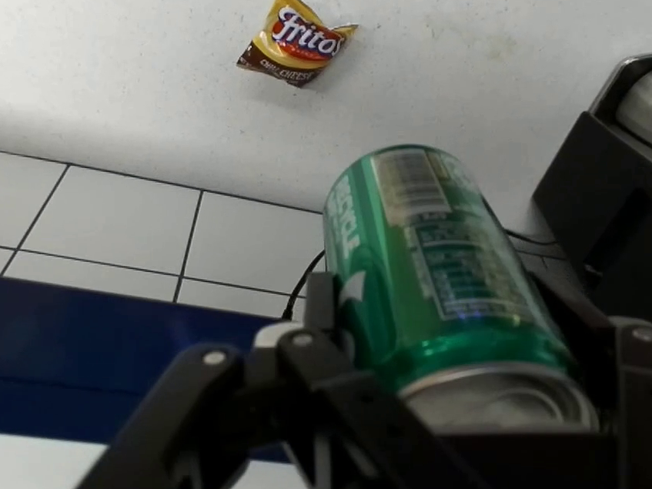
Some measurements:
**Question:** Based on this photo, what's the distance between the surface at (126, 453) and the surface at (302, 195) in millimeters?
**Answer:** 823

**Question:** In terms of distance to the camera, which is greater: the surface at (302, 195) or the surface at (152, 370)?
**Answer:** surface at (302, 195)

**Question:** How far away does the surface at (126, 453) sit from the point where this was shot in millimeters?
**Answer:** 90

